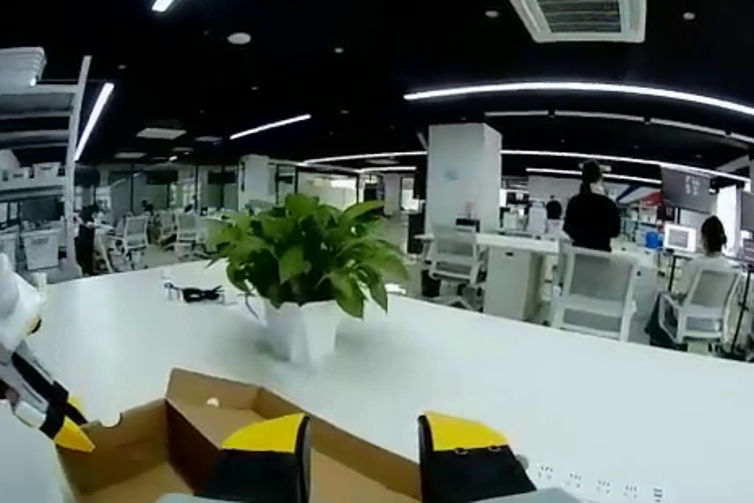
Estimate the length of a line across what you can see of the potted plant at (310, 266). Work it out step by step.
True size ≈ 26.7 cm
Edge pixels: (263, 297), (382, 221)
Apparent size = √((382 − 263)² + (297 − 221)²) = 141 px
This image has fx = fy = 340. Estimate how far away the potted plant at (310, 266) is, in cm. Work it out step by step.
Distance from the camera = focal length × true size / apparent size = 340 × 26.7 / 141 = 64.4 cm
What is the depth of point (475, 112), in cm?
490.8
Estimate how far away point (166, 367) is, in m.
0.566
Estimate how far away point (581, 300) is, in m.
1.723
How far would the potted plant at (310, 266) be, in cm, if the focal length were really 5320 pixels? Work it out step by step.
Distance from the camera = focal length × true size / apparent size = 5320 × 26.7 / 141 = 1007.4 cm
